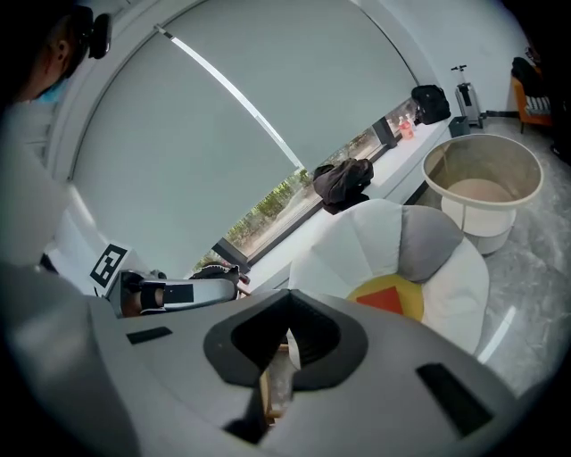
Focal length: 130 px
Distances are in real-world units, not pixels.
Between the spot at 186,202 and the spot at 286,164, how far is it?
That's roughly 27.5 inches.
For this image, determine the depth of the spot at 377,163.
It's 36.2 inches away.
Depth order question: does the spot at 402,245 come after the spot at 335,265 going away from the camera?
no
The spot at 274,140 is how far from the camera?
Looks like 28.8 inches.
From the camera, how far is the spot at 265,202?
It's about 42.4 inches away.
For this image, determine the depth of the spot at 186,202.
The depth is 29.7 inches.
